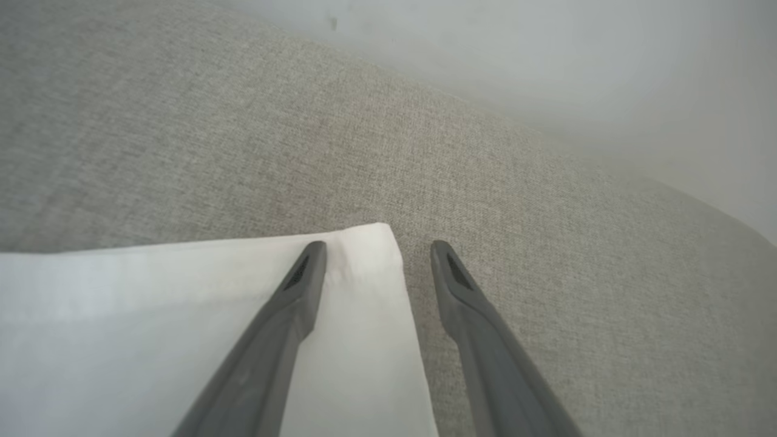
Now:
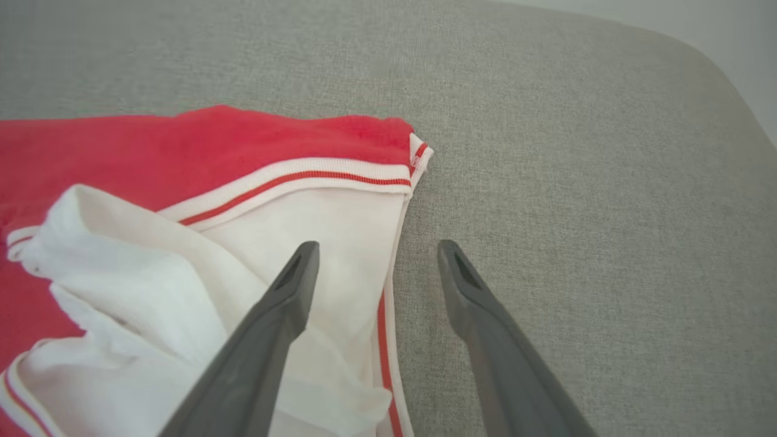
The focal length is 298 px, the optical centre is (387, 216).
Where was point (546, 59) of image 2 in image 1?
[703, 410]
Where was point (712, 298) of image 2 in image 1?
out of view
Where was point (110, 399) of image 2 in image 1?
out of view
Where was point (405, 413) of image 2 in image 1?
moved
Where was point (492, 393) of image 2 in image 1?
on the gripper
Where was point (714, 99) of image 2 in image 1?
out of view
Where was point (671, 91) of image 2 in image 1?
out of view
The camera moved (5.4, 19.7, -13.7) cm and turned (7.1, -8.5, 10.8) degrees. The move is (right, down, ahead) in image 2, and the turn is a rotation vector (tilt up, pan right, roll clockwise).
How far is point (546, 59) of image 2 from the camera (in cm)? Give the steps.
In image 1: (703, 410)
Lens distortion: too large to triangulate
Depth ≈ 23.0 cm
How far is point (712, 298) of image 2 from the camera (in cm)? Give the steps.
In image 1: out of view, so can't triangulate
Depth ≈ 15.1 cm
